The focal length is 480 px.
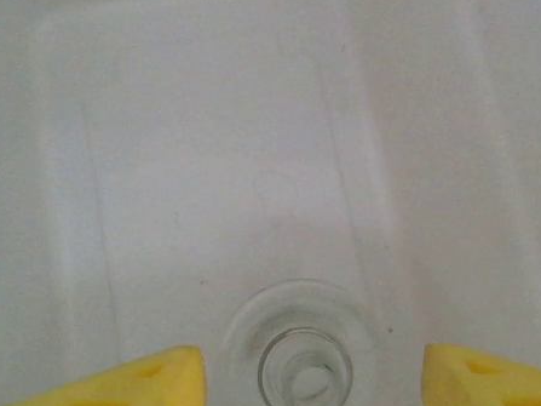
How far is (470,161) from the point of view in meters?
0.180

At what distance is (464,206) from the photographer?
19.1cm

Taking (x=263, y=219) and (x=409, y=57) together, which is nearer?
(x=409, y=57)

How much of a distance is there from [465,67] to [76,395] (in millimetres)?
160

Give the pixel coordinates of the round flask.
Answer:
(299, 372)

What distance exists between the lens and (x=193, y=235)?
0.875ft

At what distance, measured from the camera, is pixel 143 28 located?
0.929 ft

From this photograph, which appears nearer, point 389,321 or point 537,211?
point 537,211

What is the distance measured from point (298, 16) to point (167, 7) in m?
0.078

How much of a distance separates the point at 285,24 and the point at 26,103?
0.152 m

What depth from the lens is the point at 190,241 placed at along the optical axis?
10.48 inches

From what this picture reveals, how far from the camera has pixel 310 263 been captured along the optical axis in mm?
265

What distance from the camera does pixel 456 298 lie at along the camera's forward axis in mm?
215

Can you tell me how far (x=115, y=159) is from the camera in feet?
0.893

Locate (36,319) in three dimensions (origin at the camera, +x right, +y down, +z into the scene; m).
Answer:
(-0.113, 0.056, 0.241)

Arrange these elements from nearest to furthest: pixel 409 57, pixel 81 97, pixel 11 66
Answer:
pixel 409 57 < pixel 11 66 < pixel 81 97

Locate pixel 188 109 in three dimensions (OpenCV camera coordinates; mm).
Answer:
(-47, -54, 277)

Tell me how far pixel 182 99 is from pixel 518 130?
0.619ft
